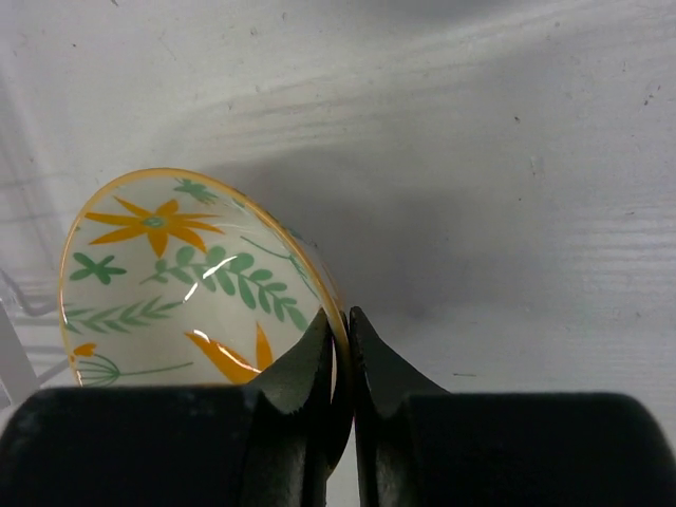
What is the distance between the camera and the spot at 438,241? [inches] 6.1
Tell me how far into the scene the spot at 487,27 sits, measured from the camera. [inches] 5.0
Estimate the distance between the camera and the spot at 270,61. [inches] 6.0
Depth ordering question: the spot at 193,219 in front of the spot at 560,252 relative to the camera? No
What's the camera's distance to the spot at 358,153? [inches] 6.1
